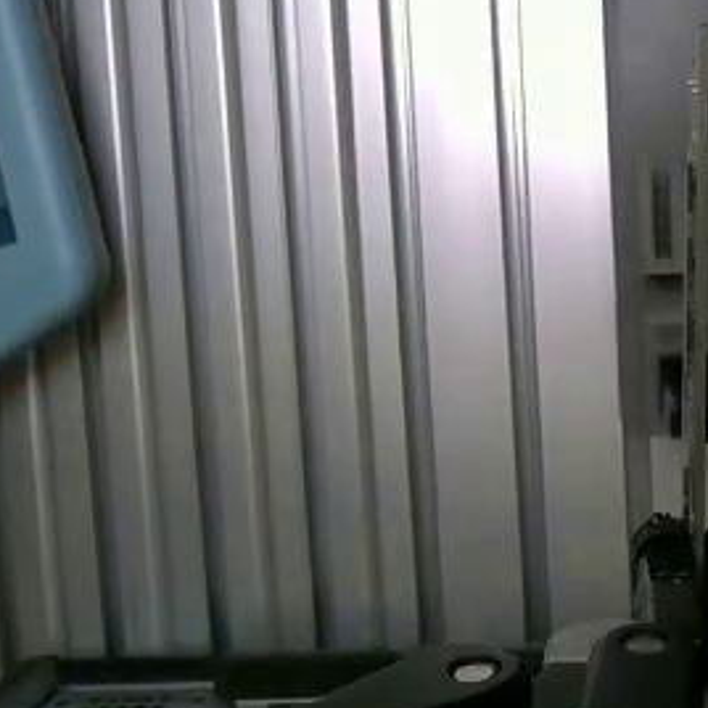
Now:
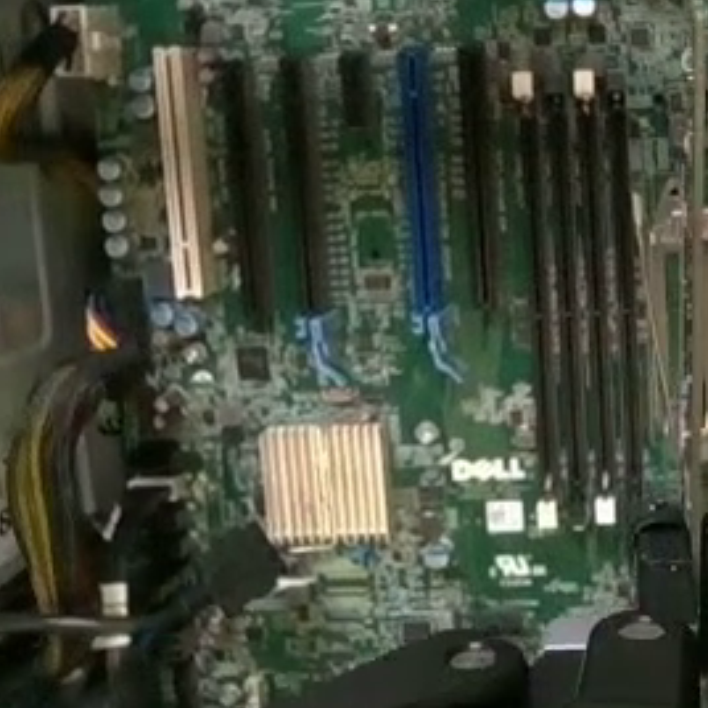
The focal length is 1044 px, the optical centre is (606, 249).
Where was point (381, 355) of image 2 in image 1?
out of view
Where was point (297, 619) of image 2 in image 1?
out of view
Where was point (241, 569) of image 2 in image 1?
out of view
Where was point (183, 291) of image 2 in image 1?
out of view
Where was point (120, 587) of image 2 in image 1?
out of view
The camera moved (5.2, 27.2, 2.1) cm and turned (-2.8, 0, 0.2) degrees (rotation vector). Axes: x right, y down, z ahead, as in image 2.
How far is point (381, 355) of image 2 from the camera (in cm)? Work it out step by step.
Same point in image 1: out of view, so can't triangulate
Depth by eye ~ 37.3 cm
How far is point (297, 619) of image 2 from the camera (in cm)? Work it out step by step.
Same point in image 1: out of view, so can't triangulate
Depth by eye ~ 38.7 cm
